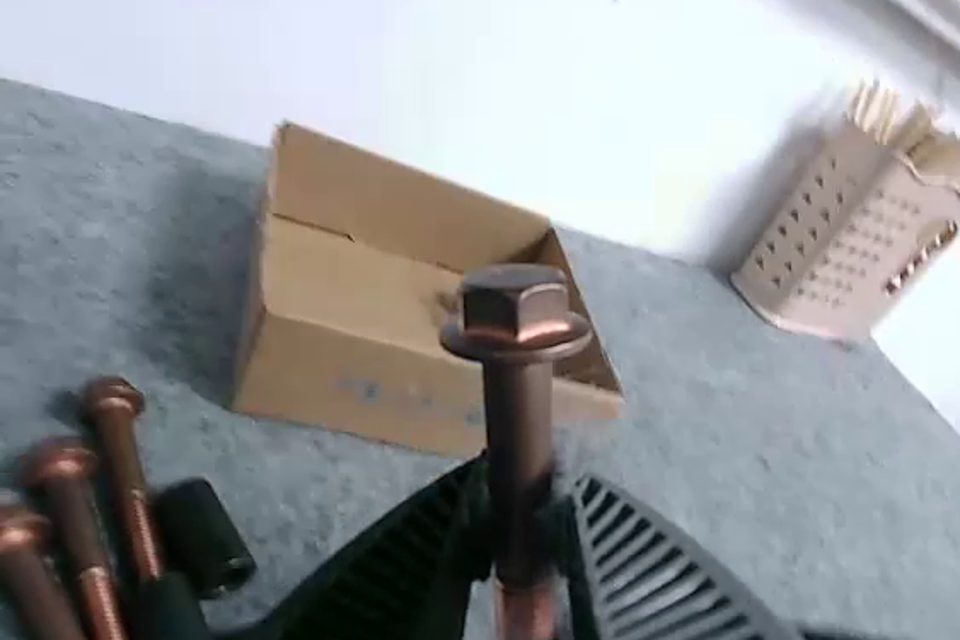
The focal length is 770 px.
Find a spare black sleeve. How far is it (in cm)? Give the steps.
Pixel: (207, 536)
Opposite edges: (172, 484), (225, 591)
Size in pixels = √((225 − 172)² + (591 − 484)²) = 119 px
Real size ≈ 3.6 cm
Distance = focal length × real size ÷ size in pixels = 770 × 3.6 ÷ 119 = 23.3 cm
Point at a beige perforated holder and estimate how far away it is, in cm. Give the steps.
Pixel: (848, 229)
Opposite edges: (795, 329), (910, 163)
Size in pixels = √((910 − 795)² + (329 − 163)²) = 202 px
Real size ≈ 14.0 cm
Distance = focal length × real size ÷ size in pixels = 770 × 14.0 ÷ 202 = 53.4 cm
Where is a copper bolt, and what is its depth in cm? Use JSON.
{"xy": [515, 316], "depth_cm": 10.0}
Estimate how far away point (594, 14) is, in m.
0.449
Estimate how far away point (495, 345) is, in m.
0.102
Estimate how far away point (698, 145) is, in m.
0.536
